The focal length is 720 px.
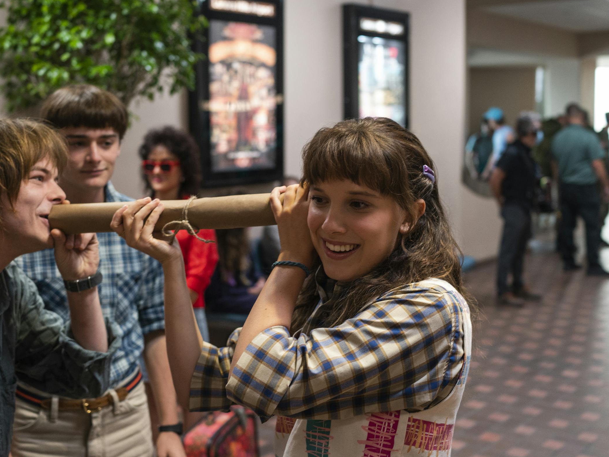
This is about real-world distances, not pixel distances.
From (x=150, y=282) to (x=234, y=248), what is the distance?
7.66ft

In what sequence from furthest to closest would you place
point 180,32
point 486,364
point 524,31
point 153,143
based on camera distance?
point 524,31
point 486,364
point 180,32
point 153,143

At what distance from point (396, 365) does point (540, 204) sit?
435 inches

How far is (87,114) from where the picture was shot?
202cm

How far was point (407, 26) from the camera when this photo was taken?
7502 mm

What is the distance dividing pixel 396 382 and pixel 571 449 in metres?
3.12

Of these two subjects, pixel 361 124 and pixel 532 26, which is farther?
pixel 532 26

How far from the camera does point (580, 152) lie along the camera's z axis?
8.25 meters

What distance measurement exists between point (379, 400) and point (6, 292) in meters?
0.87

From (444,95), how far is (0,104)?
17.9 ft

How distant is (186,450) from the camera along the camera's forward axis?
304cm

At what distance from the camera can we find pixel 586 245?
8.51 metres

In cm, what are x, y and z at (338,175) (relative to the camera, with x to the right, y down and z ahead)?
(6, -9, 125)

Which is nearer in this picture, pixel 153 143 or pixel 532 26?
pixel 153 143

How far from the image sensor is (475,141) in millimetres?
14701

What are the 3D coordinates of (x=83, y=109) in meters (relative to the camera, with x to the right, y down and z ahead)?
(-0.62, -0.34, 2.02)

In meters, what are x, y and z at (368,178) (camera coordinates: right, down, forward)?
(0.11, -0.09, 1.24)

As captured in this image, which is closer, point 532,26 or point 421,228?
point 421,228

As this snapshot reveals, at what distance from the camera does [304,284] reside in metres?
1.49

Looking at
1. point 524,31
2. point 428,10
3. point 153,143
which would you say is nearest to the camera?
point 153,143

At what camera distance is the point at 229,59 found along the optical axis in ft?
18.2

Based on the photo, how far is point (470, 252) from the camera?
9.16 m

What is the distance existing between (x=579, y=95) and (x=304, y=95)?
11.4 m
